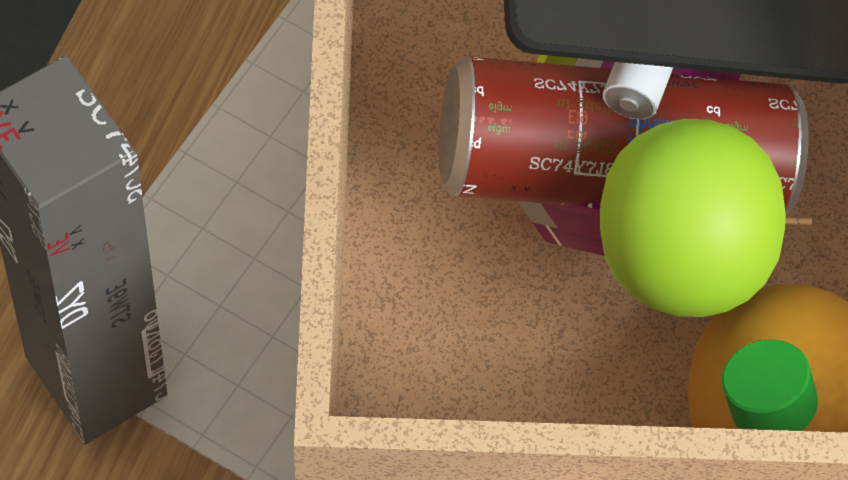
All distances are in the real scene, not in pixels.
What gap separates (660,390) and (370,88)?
17.6 centimetres

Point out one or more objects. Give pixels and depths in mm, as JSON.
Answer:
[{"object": "can", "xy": [581, 137], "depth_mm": 1117}]

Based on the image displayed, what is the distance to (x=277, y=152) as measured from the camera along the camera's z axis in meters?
1.22

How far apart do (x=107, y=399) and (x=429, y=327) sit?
0.13 m

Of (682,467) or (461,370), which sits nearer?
(682,467)

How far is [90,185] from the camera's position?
98.8 cm

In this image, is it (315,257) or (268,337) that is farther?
(268,337)

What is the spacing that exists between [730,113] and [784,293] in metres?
0.07

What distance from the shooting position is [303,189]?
121.2cm

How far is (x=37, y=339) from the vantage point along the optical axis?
3.690ft

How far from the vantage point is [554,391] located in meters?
1.17

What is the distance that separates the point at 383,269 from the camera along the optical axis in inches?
47.06

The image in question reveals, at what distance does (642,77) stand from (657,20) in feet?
0.07

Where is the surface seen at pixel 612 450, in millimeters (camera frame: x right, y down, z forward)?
(62, 69, 983)

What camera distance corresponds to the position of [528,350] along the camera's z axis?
1.18 meters

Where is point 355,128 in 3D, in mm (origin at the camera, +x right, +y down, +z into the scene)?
(-28, -45, 1223)

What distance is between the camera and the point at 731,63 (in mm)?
1113

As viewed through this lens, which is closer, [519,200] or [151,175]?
[519,200]
